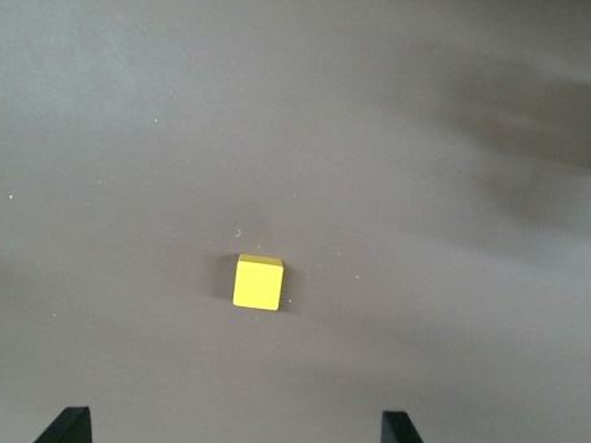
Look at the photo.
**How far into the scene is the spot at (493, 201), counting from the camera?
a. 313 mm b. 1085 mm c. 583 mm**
c.

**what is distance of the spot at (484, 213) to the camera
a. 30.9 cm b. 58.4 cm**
b.

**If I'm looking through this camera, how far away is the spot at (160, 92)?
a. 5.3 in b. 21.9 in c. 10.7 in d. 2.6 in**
b.

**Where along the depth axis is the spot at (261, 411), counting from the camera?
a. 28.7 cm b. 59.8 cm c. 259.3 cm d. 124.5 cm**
b.

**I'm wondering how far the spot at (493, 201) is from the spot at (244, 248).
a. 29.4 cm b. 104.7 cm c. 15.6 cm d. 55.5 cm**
a.

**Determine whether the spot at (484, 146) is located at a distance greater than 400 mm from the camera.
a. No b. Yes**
b.

